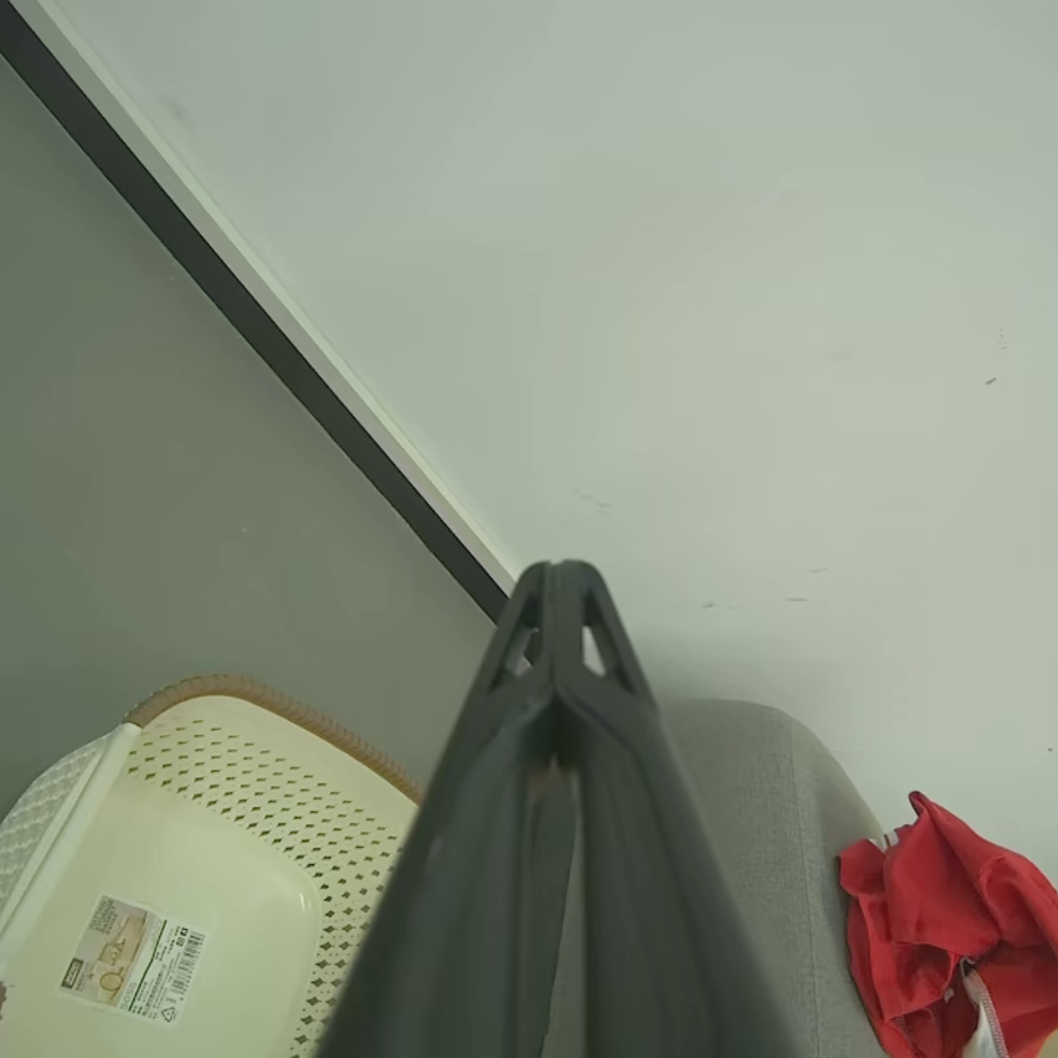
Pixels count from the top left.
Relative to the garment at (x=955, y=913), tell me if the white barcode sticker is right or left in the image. left
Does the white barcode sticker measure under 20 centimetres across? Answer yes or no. yes
